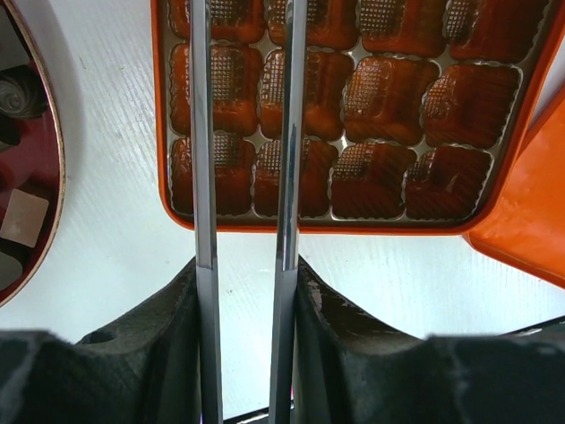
Operator: To get to the orange lid, must the orange gridded tin at (427, 63) move right or left in the picture? Answer in JSON.
Robot: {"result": "right"}
Operator: Which way in the image, up or down, should the robot move the orange lid to put it at the orange gridded tin at (427, 63)? Answer in JSON.
Robot: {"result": "up"}
Operator: When the orange lid is moved over to the orange gridded tin at (427, 63), does it end up farther from the camera or closer to it? Answer in JSON.
Robot: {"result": "closer"}
